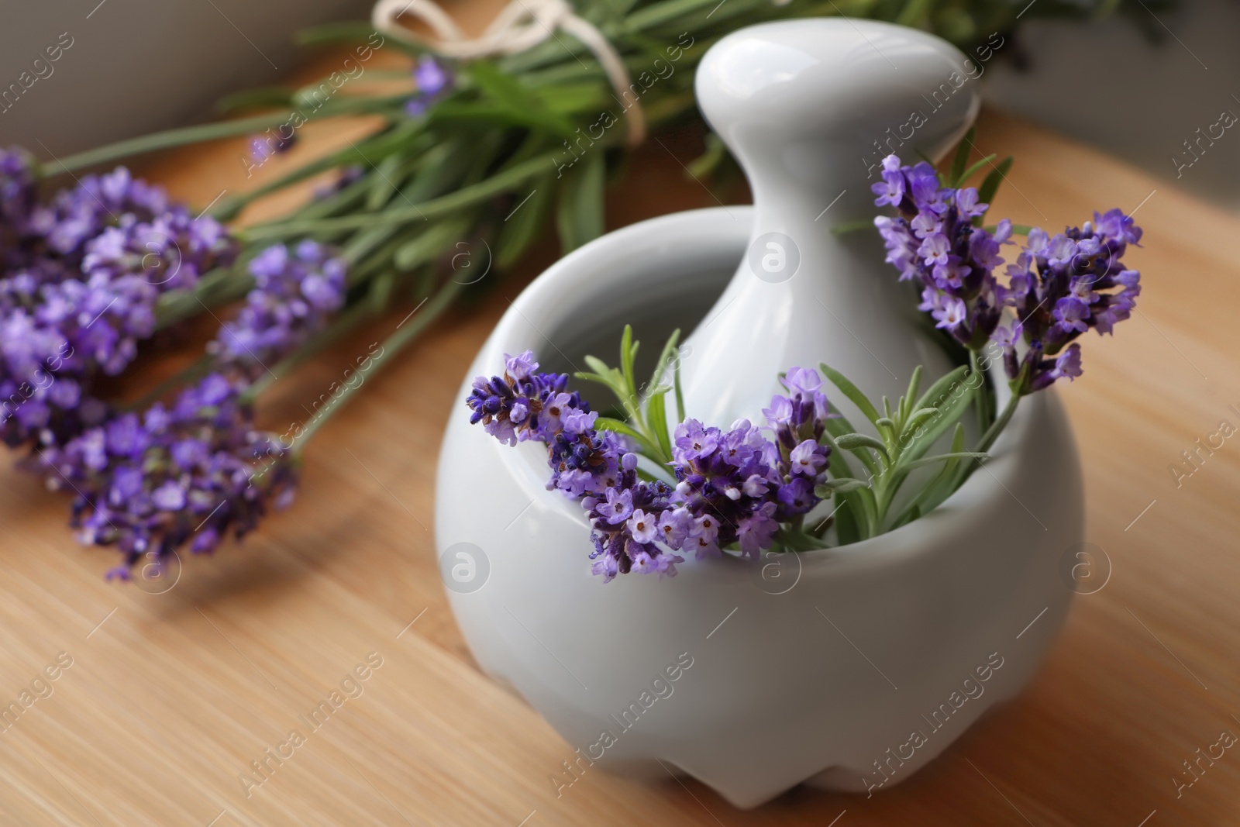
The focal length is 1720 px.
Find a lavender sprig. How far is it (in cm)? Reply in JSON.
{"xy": [700, 461], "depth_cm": 23.6}
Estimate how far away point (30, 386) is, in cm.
34.4
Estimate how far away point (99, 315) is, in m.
0.352
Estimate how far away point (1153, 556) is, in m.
0.325
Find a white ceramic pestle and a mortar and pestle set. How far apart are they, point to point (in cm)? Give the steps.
White ceramic pestle: pixel (818, 187), depth ≈ 27.4 cm
Mortar and pestle set: pixel (758, 318), depth ≈ 28.0 cm
Difference across the image ≈ 2.2 cm
Depth difference = 28.0 - 27.4 = 0.6 cm
Distance = sqrt(difference across the image^2 + depth difference^2) = sqrt(2.2^2 + 0.6^2) = 2.3 cm
